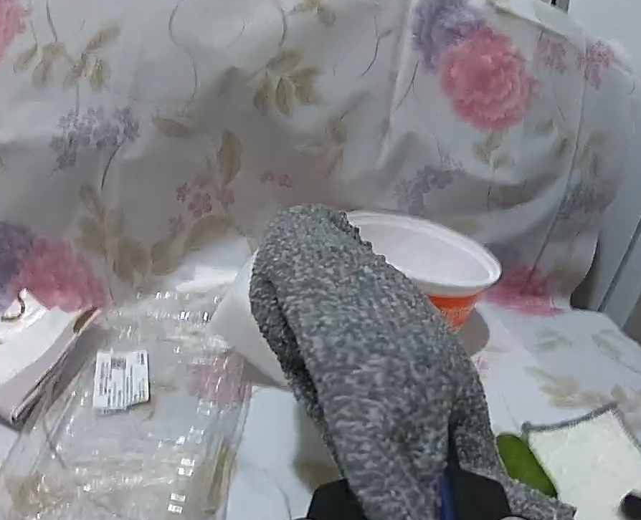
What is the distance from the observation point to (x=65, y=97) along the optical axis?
0.977 feet

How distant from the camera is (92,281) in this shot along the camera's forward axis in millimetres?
360

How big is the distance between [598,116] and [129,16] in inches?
18.80

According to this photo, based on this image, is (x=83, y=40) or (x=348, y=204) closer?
(x=83, y=40)

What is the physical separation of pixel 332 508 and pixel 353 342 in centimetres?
3.9

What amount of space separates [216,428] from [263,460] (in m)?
0.037

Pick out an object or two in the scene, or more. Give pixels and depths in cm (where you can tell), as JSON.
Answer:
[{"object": "clear plastic tray", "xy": [120, 467]}, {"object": "crumpled wrapper", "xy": [13, 352]}, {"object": "grey rag", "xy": [364, 374], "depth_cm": 9.7}]

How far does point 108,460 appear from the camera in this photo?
216 mm

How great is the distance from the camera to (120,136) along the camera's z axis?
318mm

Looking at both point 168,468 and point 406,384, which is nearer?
point 406,384

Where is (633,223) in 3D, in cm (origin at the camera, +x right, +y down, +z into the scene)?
(45.5, -7.5, 53.8)

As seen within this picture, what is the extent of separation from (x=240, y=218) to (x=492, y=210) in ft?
0.826

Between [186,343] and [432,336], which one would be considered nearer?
[432,336]

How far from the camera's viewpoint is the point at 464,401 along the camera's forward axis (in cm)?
10.8

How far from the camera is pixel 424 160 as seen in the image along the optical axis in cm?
40.1

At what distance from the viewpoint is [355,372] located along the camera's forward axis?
0.320 feet

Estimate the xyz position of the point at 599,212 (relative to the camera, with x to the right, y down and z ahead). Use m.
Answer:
(0.326, -0.070, 0.454)

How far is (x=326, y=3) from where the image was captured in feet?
1.110
